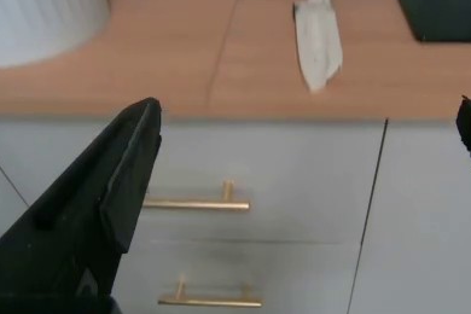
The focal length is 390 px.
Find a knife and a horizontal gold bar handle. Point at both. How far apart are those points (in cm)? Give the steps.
Knife: at (318, 24), depth ≈ 39.1 cm
Horizontal gold bar handle: at (196, 203), depth ≈ 40.8 cm
Gap in the image plane ≈ 22.2 cm
Depth gap = 40.8 - 39.1 = 1.7 cm
Total distance = √(gap in the image plane² + depth gap²) = √(22.2² + 1.7²) = 22.3 cm
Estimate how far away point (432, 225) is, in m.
0.47
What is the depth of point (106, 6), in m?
0.43
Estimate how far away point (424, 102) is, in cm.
32.2
